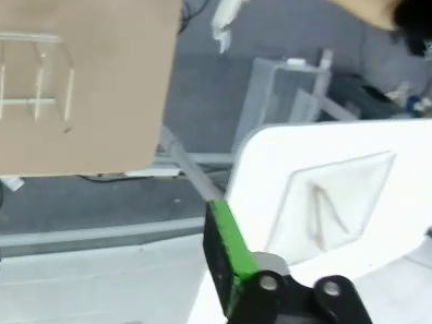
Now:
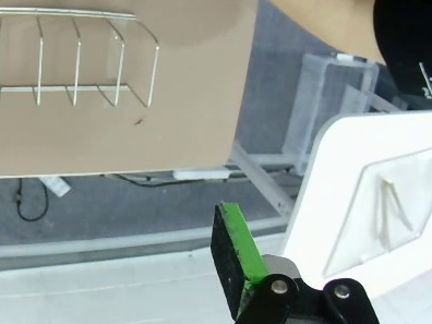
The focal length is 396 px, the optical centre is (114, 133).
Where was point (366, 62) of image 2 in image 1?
[318, 67]
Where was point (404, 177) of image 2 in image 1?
[338, 182]
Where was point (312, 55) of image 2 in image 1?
[262, 59]
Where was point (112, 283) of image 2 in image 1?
[65, 275]
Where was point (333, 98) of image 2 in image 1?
[283, 101]
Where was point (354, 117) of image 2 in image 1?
[280, 127]
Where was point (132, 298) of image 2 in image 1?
[84, 290]
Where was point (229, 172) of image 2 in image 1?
[178, 170]
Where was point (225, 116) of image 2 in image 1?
[147, 126]
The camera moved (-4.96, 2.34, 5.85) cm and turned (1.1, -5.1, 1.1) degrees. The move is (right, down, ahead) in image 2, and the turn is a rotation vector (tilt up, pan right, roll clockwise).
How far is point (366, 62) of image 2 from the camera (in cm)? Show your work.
Match in image 1: (318, 67)
Lens distortion: too large to triangulate
Depth ≈ 153.2 cm
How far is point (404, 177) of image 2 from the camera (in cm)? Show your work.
Match in image 1: (338, 182)
Lens distortion: too large to triangulate
Depth ≈ 69.5 cm
